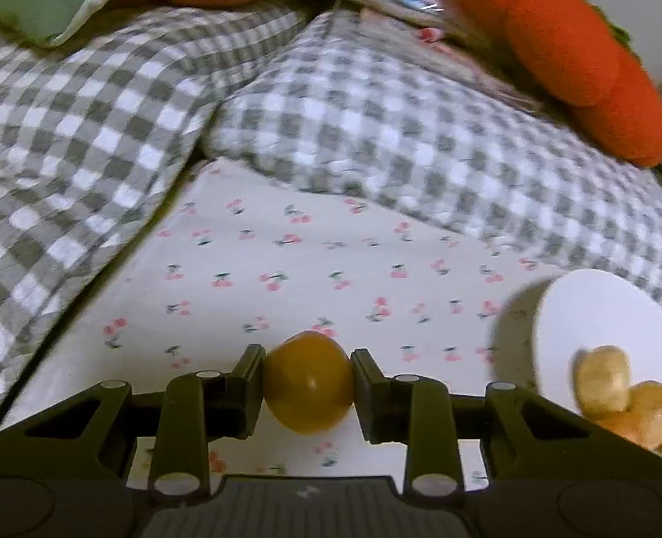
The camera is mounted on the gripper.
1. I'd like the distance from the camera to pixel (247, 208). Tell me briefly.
The depth at pixel (247, 208) is 30.4cm.
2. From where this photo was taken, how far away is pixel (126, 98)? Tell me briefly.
The estimated depth of pixel (126, 98) from the camera is 24.8cm.
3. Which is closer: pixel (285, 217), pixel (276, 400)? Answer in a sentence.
When pixel (285, 217) and pixel (276, 400) are compared by distance to the camera, the closer is pixel (276, 400).
